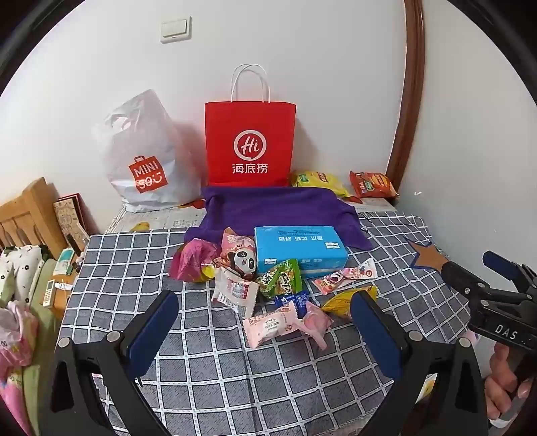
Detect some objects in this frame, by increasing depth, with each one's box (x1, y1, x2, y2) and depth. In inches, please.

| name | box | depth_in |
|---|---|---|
| pink snack packet | [296, 301, 333, 350] | 9.6 |
| pink snack packet | [243, 302, 299, 348] | 10.2 |
| yellow snack packet | [321, 285, 378, 320] | 10.7 |
| panda snack packet | [212, 267, 259, 320] | 10.8 |
| blue snack packet | [274, 289, 309, 319] | 11.7 |
| pink snack packet | [169, 238, 221, 282] | 12.0 |
| panda snack packet | [215, 227, 257, 280] | 12.0 |
| green snack packet | [257, 259, 302, 298] | 12.1 |
| blue tissue pack | [255, 226, 348, 278] | 13.1 |
| pink snack packet | [313, 257, 378, 295] | 13.5 |
| white plastic bag | [94, 90, 200, 212] | 16.4 |
| red paper bag | [205, 64, 296, 186] | 19.7 |
| purple cloth | [185, 186, 372, 251] | 20.4 |
| yellow snack packet | [293, 171, 351, 198] | 24.3 |
| red snack bag | [349, 171, 398, 198] | 25.7 |

